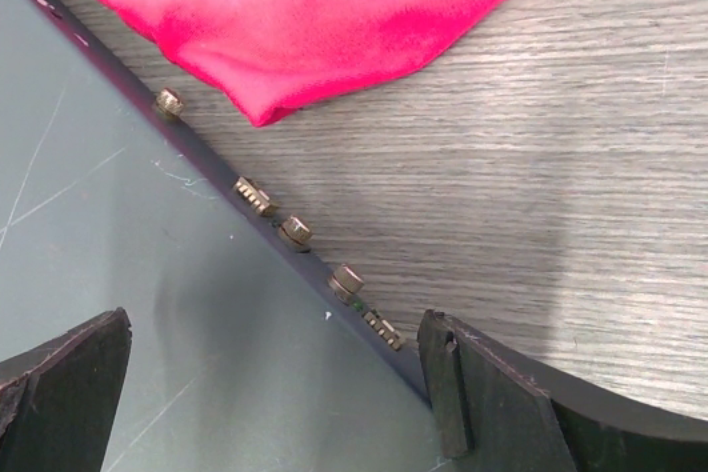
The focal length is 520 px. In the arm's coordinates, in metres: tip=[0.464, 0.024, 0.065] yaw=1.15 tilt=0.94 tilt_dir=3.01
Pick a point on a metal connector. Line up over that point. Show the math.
Metal connector: pixel (383, 328)
Going straight down, the gripper lands at: (281, 325)
Offset right in the image ≈ 0.028 m
Offset up in the image ≈ -0.001 m
Image right, in the arm's axes = (cos(yaw), sin(yaw)) = (cos(1.15), sin(1.15)) = (0.408, 0.913)
Image up, in the arm's axes = (-sin(yaw), cos(yaw)) = (-0.913, 0.408)
Move = offset right · image right + offset up · image up = 0.028 · (0.408, 0.913) + (-0.001) · (-0.913, 0.408) = (0.012, 0.025) m
New position = tip + move = (0.464, 0.024) + (0.012, 0.025) = (0.476, 0.049) m
Distance to move = √(0.012² + 0.025²) = 0.028 m
Lined up to begin with (within 0.02 m)? 0.028 ≥ 0.02, so no
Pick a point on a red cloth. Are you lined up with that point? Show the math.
Red cloth: pixel (286, 26)
Going straight down, the gripper lands at: (281, 325)
Offset right in the image ≈ -0.006 m
Offset up in the image ≈ 0.099 m
Image right, in the arm's axes = (cos(yaw), sin(yaw)) = (cos(1.15), sin(1.15)) = (0.408, 0.913)
Image up, in the arm's axes = (-sin(yaw), cos(yaw)) = (-0.913, 0.408)
Move = offset right · image right + offset up · image up = -0.006 · (0.408, 0.913) + 0.099 · (-0.913, 0.408) = (-0.093, 0.035) m
New position = tip + move = (0.464, 0.024) + (-0.093, 0.035) = (0.371, 0.059) m
Distance to move = √((-0.093)² + 0.035²) = 0.099 m
Lined up (within 0.02 m)? 0.099 ≥ 0.02, so no
